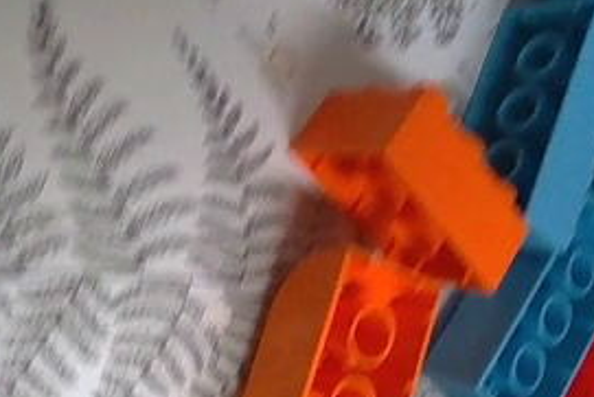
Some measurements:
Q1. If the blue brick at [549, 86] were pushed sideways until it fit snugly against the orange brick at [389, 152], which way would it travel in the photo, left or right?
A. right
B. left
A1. B. left

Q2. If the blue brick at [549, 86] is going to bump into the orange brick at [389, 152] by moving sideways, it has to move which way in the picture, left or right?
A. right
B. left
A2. B. left

